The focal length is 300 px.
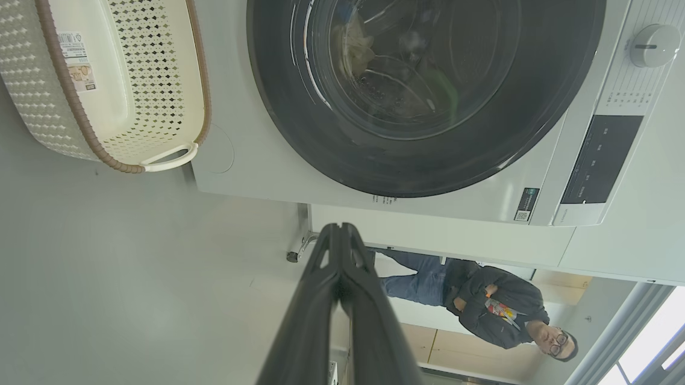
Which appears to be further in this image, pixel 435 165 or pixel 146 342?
pixel 146 342

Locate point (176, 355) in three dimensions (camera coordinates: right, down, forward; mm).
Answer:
(-402, 396, 697)

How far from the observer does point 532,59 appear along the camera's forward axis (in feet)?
1.379

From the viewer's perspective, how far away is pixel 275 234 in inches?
50.85

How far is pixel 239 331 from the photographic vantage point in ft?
3.338

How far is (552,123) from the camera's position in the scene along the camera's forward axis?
1.408 ft

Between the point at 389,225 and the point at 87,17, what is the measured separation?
1.246m

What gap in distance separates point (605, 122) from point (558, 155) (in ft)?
0.256

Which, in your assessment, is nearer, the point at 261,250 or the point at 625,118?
the point at 625,118

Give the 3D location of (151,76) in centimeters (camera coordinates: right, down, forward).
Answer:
(-32.4, -19.7, 48.2)

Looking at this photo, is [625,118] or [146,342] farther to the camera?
[146,342]

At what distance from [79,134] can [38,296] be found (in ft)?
0.895

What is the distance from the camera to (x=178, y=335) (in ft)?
2.297

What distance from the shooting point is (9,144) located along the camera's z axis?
341 millimetres

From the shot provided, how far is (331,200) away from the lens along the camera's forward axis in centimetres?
59.0

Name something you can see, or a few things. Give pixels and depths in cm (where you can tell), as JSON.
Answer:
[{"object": "person", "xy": [494, 306]}, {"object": "door", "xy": [290, 110], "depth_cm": 48.8}]

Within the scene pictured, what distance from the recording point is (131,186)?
53.5 centimetres

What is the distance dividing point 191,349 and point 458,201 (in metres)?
0.757
